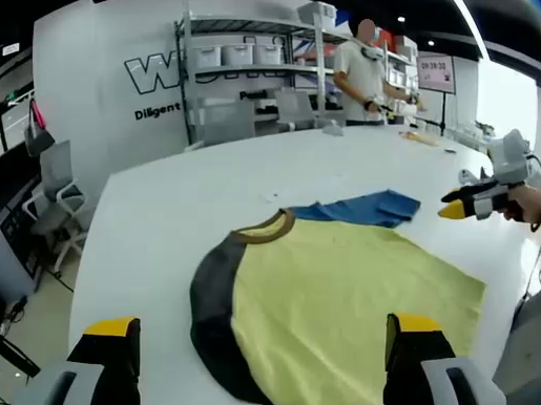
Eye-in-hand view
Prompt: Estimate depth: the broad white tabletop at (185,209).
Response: It's 49.5 centimetres away.

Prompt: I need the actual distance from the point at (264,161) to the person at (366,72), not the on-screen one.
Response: 124.9 centimetres

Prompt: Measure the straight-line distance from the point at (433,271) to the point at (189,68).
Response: Close to 209.9 centimetres.

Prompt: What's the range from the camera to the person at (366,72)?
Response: Its depth is about 134.0 centimetres.

